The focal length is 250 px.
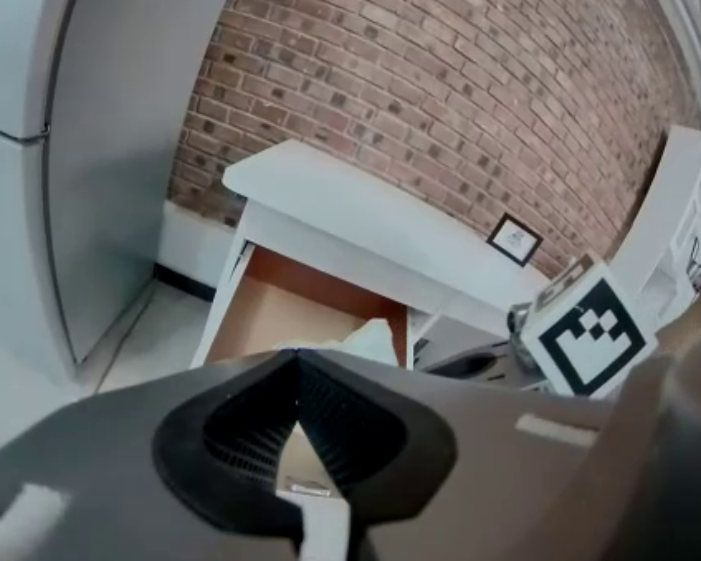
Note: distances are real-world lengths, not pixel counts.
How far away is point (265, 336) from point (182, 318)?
0.71 metres

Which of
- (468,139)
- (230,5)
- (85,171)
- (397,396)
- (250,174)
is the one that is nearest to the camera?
(397,396)

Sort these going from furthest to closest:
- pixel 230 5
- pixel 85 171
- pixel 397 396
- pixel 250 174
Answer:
pixel 230 5
pixel 85 171
pixel 250 174
pixel 397 396

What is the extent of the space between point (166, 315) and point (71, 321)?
45.7cm

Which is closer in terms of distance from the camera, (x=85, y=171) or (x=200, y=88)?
(x=85, y=171)

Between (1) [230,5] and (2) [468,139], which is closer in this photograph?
(1) [230,5]

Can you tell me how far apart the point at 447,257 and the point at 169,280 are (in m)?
1.06

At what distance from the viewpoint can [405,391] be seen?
8.0 cm

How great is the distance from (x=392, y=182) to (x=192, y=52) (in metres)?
0.73

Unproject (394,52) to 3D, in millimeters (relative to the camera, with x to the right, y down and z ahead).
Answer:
(169, -671, 576)

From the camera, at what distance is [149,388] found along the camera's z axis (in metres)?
0.06

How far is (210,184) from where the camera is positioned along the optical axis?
73.3 cm

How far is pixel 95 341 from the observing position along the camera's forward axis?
1.734ft

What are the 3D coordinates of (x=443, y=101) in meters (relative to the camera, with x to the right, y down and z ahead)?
(0.331, -0.557, 0.685)

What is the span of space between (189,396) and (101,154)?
1.783ft

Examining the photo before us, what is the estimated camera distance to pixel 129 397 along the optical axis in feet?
0.18

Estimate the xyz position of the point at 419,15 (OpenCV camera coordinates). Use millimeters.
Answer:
(262, -777, 515)

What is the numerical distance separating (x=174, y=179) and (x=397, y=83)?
0.83m

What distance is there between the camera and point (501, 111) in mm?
723

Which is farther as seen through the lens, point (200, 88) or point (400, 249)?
point (200, 88)

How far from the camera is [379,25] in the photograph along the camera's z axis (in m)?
0.52

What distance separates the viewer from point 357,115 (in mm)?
677

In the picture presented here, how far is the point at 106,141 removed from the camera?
0.28m
